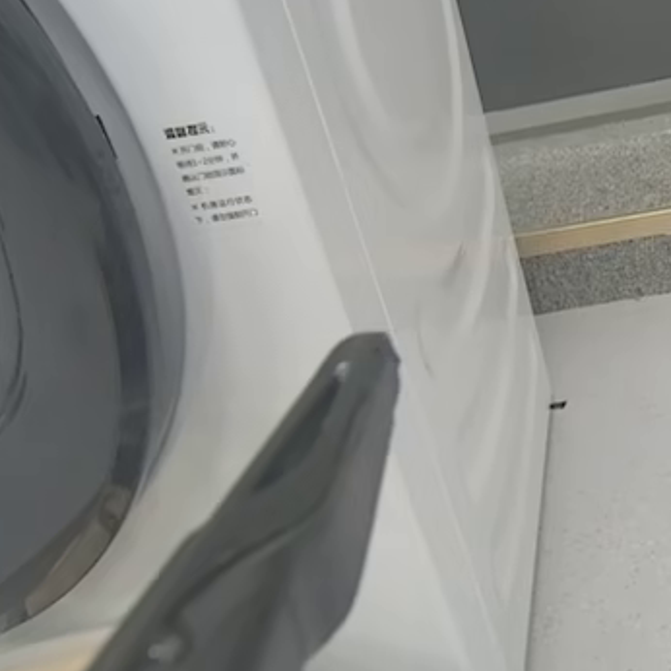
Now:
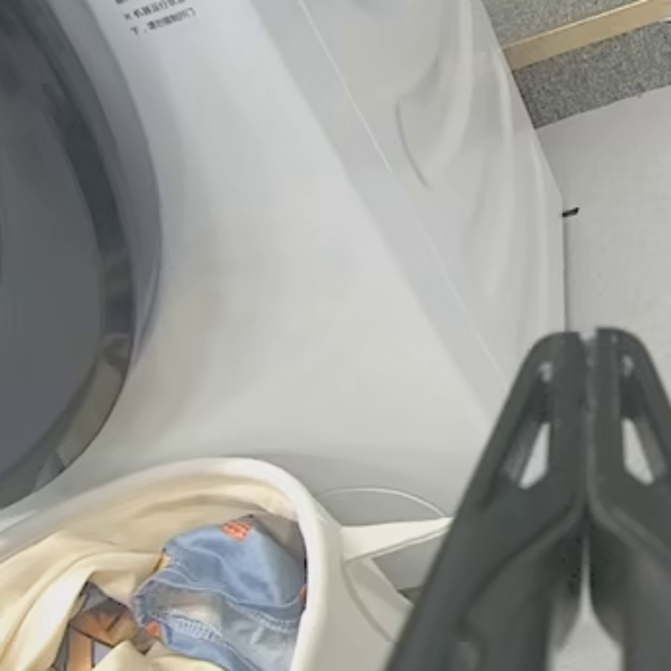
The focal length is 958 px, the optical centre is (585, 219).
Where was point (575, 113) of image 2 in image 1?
[573, 306]
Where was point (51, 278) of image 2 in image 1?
[65, 427]
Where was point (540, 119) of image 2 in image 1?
[540, 307]
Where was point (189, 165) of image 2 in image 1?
[219, 339]
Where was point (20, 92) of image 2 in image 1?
[84, 254]
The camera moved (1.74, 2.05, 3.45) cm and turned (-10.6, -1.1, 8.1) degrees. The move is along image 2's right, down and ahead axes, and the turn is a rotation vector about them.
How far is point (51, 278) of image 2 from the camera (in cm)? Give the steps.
Match in image 1: (65, 427)
Lens distortion: small
Without the rotation = (65, 427) rotated by (10.6, 1.1, -8.1) degrees = (124, 313)
Shift in x = 124 - 51 = 73 px
Pixels from centre = 124 - 585 = -461 px
Depth = (focal length * move right - pixels from centre * move ahead) / shift = (958 * 1.74 - (-461) * 3.45) / 73 = (1666.92 - (-1590.45)) / 73 = 3257.37 / 73 = 44.6 cm
